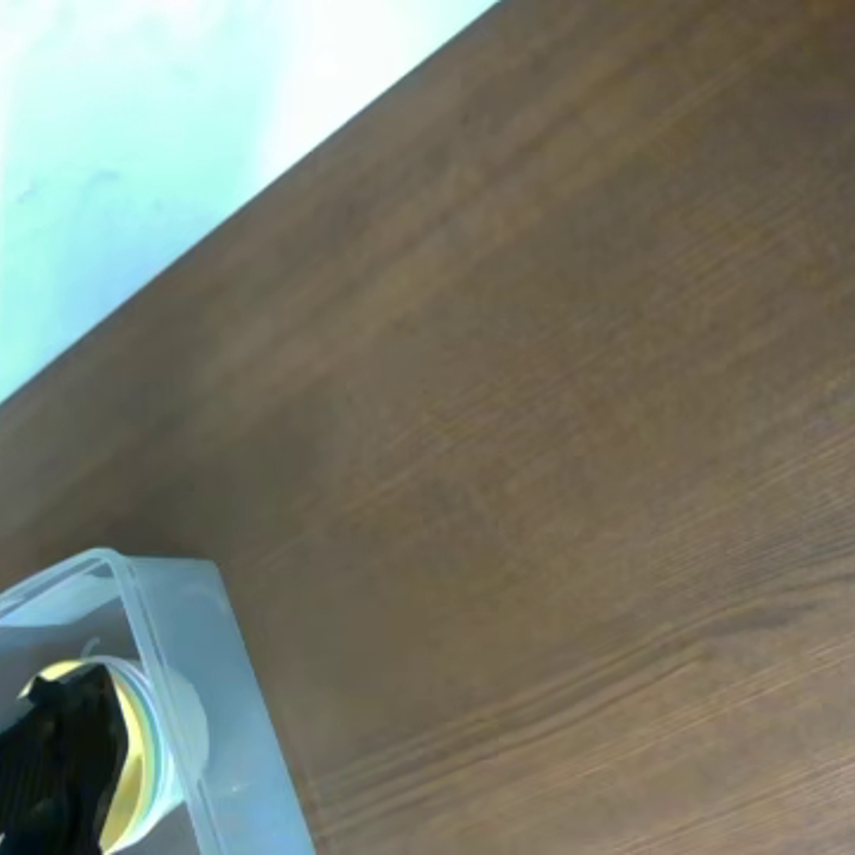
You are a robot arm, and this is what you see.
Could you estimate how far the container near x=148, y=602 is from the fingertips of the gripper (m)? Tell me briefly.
approx 0.409m
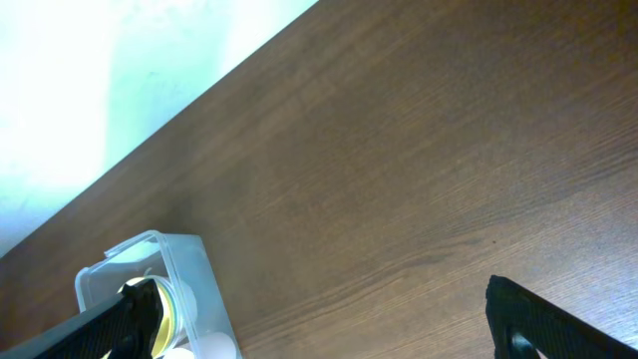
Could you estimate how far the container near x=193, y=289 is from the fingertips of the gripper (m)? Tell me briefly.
approx 0.410m
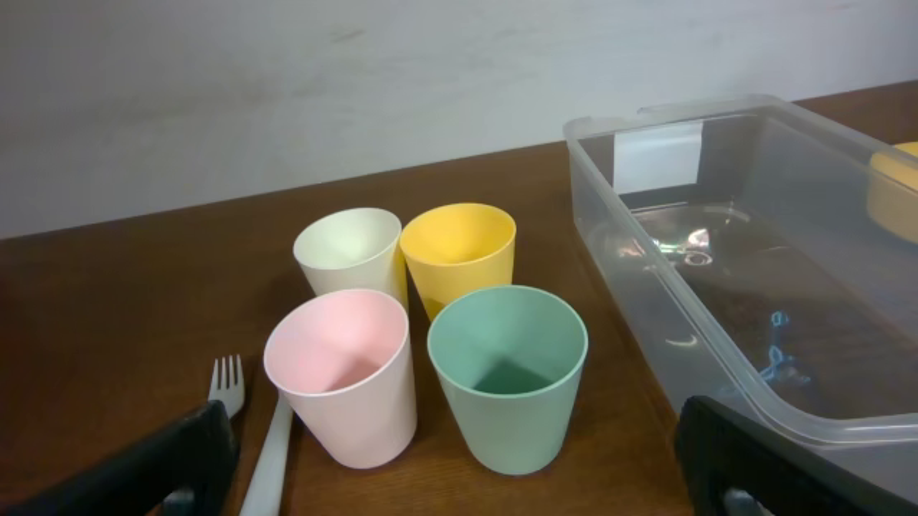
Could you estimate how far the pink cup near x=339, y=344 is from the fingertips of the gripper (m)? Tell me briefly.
approx 0.203m
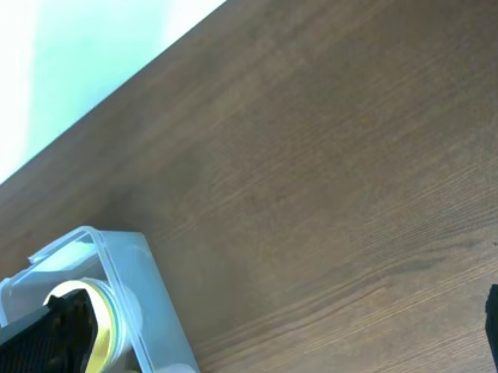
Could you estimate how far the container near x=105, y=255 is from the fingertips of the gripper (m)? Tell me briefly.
approx 0.407m
